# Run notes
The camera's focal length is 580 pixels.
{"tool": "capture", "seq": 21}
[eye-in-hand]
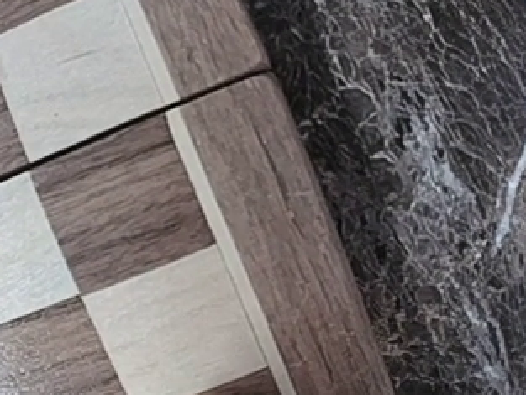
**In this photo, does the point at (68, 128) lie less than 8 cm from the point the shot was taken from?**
No

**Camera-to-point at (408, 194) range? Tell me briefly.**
Estimated at 14.9 cm.

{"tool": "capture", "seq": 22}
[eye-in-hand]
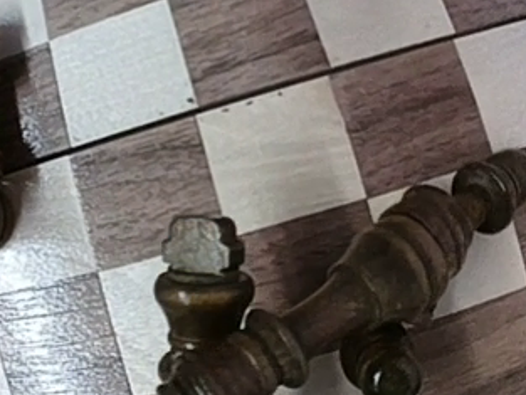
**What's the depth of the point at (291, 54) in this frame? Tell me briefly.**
About 12.5 cm from the camera.

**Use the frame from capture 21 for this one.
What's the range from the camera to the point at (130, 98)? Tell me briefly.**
11.4 cm from the camera.

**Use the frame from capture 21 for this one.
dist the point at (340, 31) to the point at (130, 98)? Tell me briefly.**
approx 6.1 cm

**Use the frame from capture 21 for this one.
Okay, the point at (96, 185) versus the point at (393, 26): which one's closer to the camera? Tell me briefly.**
The point at (96, 185) is in front.

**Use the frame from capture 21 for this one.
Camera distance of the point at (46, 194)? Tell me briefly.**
11.3 cm.

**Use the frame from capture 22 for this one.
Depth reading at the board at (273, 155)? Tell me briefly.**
Somewhere near 12.4 cm.

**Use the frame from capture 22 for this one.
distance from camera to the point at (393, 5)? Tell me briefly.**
It's 12.5 cm away.

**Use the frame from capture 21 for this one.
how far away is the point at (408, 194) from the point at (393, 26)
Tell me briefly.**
Just about 4.4 cm.

